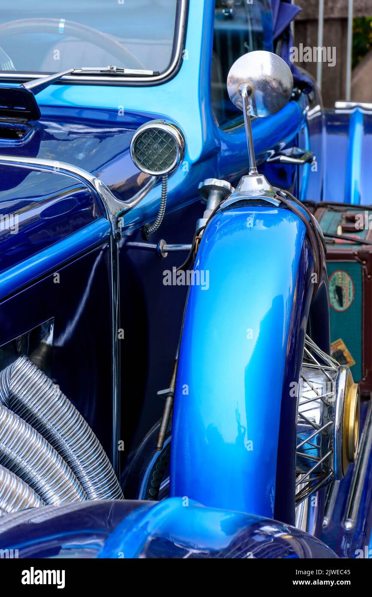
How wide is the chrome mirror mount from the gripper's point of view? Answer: 0.13 meters.
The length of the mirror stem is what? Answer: 0.18 meters.
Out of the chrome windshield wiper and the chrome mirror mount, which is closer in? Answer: The chrome mirror mount.
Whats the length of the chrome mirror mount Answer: 0.27 meters.
